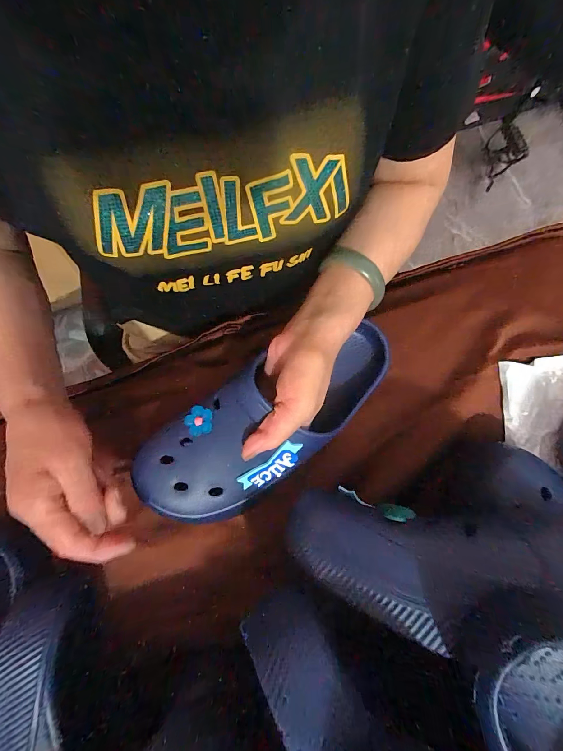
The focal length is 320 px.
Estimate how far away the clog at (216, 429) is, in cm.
26.8
